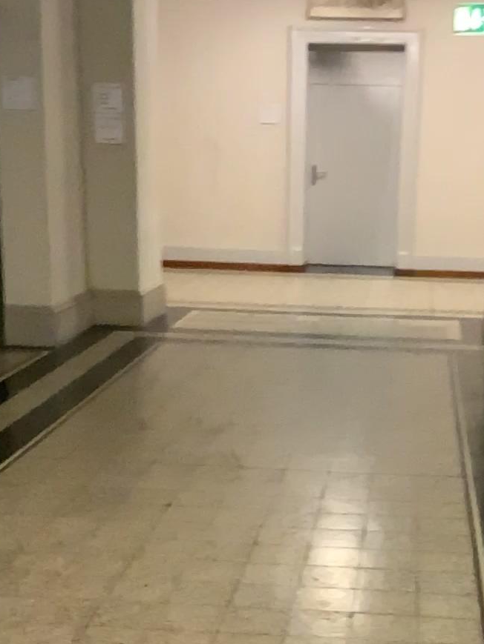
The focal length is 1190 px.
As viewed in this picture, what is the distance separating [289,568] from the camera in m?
3.99

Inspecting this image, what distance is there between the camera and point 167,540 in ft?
14.0

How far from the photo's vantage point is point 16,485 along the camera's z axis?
4.91 m

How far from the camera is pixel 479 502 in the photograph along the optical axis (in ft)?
15.4
